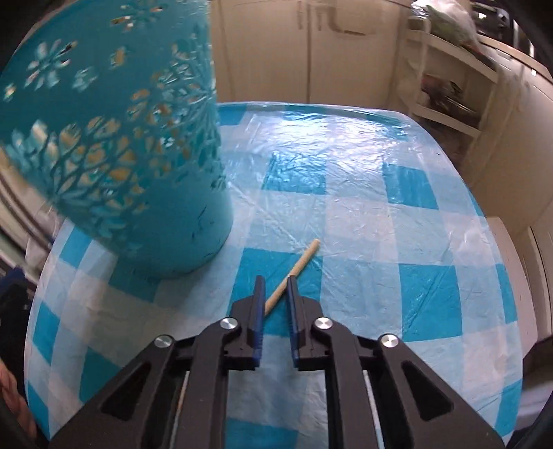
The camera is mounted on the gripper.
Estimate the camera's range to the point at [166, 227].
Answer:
0.096 meters.
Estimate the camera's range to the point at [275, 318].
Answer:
0.118 meters.
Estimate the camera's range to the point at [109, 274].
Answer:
0.137 meters.
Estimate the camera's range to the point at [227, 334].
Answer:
0.073 meters.
